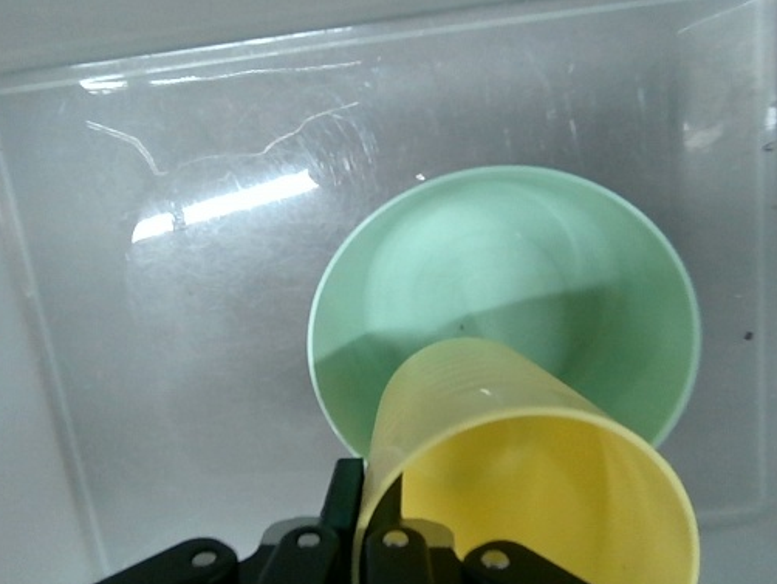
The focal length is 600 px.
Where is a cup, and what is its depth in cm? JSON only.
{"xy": [503, 456], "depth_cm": 19.8}
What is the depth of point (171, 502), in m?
0.253
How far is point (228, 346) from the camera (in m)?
0.240
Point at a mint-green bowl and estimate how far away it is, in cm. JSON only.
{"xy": [528, 257], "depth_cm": 23.2}
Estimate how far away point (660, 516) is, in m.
0.140
